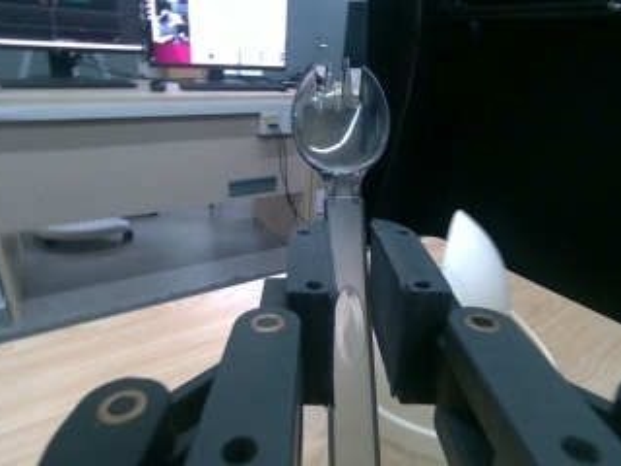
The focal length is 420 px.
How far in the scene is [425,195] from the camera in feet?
5.632

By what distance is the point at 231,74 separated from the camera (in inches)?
74.09

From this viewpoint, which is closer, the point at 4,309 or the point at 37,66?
the point at 4,309

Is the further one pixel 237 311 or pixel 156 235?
pixel 156 235

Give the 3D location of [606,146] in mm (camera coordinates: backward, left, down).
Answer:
(-1157, -811, -237)

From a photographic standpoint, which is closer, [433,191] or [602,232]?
[602,232]

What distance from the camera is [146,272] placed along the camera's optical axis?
1.732 metres

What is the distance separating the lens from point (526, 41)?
1302 mm

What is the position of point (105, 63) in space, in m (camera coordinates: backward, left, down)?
(-1.782, 0.883, -0.733)

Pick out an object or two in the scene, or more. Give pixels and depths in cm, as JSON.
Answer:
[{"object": "spoon", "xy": [340, 125], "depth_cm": 12.2}]

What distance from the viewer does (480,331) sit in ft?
0.227

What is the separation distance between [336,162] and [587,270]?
1.394m

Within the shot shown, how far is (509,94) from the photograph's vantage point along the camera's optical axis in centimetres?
137.6

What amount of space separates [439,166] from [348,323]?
66.06 inches

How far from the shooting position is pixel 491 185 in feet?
4.873

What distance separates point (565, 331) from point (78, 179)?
54.41 inches

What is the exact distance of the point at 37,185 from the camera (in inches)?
50.96

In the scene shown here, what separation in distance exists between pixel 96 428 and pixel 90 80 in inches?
69.41
